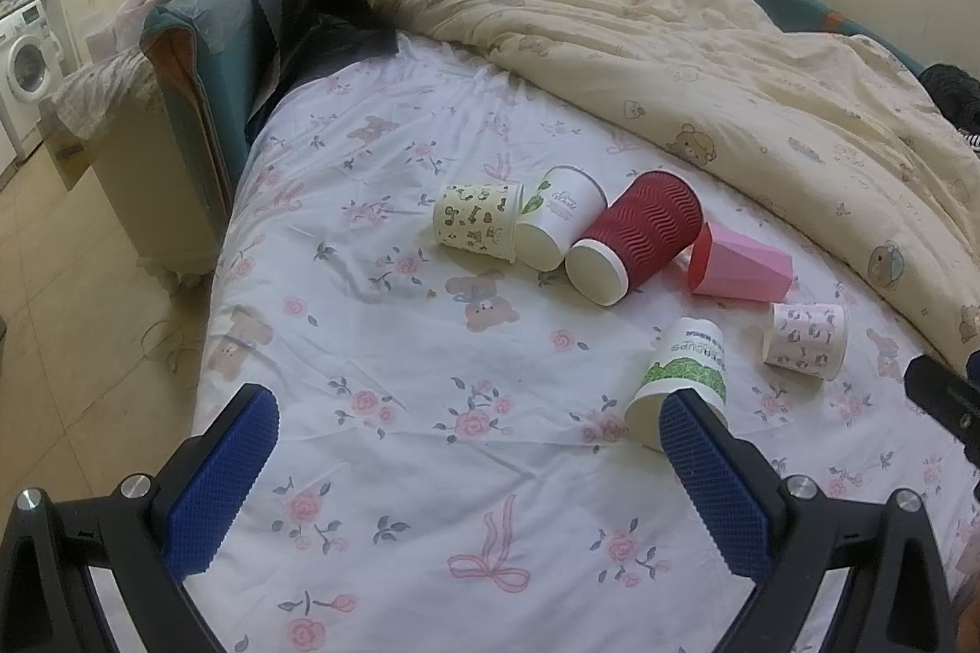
### Where would you grab the small pink-patterned cup @ (807, 340), its right or left side, to pull it in toward the middle of the image?
Left.

### In a left-right flipped copy of this picture, which side would the red ribbed cup @ (636, 239) be on relative to the small pink-patterned cup @ (807, 340), left or right?
Right.

### Is it wrong to say the yellow bear-print cup @ (476, 219) isn't to the right of the pink faceted cup @ (743, 267)?
No.

